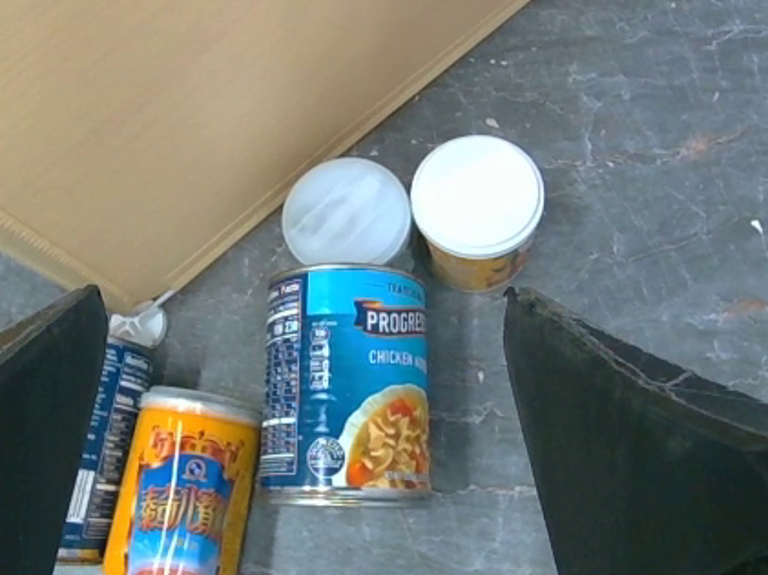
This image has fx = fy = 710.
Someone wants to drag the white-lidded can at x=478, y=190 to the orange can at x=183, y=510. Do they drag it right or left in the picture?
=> left
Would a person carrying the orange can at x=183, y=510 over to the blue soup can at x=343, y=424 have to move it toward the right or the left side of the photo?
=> right
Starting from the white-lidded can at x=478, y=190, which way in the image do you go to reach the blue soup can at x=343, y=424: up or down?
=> down
